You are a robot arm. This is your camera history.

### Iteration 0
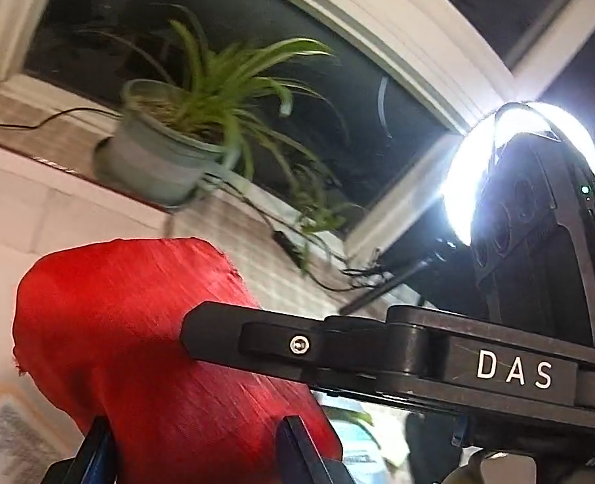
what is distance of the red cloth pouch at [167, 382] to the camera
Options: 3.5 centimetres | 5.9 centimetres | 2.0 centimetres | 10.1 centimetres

10.1 centimetres

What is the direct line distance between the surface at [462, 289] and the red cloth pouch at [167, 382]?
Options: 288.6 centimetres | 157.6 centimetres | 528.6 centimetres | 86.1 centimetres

86.1 centimetres

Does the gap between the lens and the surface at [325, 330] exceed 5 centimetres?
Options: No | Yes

Yes


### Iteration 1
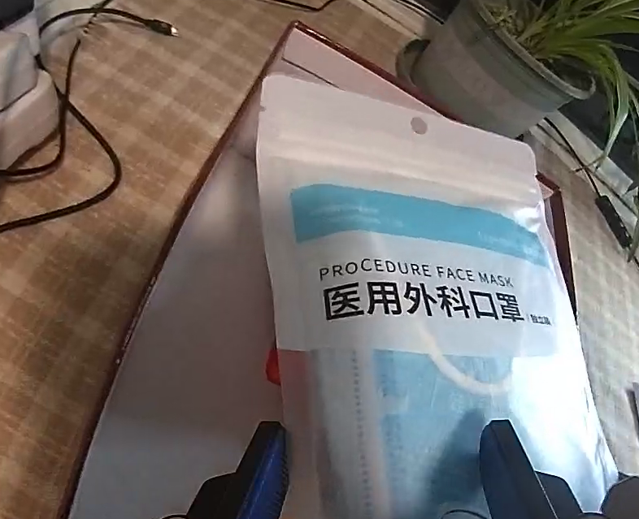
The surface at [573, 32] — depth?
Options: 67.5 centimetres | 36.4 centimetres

36.4 centimetres

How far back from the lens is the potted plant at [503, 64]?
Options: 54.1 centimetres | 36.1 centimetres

36.1 centimetres

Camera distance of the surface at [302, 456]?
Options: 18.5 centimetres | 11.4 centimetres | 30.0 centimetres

11.4 centimetres

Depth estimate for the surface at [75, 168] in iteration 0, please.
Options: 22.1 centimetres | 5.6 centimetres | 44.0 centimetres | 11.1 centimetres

44.0 centimetres

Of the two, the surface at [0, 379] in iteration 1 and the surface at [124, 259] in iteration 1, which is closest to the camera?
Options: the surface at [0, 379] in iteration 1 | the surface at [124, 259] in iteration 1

the surface at [0, 379] in iteration 1


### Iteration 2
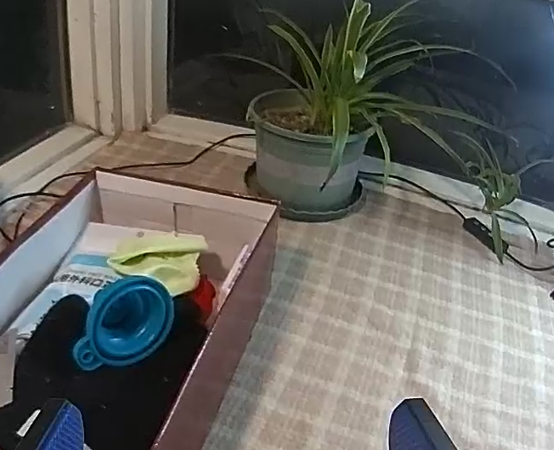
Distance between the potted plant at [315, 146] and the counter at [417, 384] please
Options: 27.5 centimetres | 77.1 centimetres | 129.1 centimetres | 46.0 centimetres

27.5 centimetres

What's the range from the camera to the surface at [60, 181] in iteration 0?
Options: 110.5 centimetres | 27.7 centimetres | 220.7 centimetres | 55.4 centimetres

27.7 centimetres

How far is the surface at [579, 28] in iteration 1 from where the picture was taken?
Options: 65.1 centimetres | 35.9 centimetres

35.9 centimetres

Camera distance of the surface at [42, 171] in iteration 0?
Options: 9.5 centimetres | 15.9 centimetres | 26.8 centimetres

26.8 centimetres

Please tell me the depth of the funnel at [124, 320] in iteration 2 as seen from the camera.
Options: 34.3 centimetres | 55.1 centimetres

34.3 centimetres

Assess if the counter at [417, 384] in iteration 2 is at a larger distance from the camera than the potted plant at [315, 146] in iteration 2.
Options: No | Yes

No

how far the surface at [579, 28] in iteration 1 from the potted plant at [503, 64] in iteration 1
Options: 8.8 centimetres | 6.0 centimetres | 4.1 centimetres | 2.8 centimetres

8.8 centimetres

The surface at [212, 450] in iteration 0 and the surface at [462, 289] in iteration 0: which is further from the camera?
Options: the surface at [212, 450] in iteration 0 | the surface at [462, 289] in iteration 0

the surface at [462, 289] in iteration 0

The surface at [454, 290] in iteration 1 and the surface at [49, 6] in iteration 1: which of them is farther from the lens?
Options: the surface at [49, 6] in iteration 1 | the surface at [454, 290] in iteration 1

the surface at [49, 6] in iteration 1

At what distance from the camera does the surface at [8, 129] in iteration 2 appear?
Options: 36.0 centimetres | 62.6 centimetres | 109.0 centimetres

62.6 centimetres

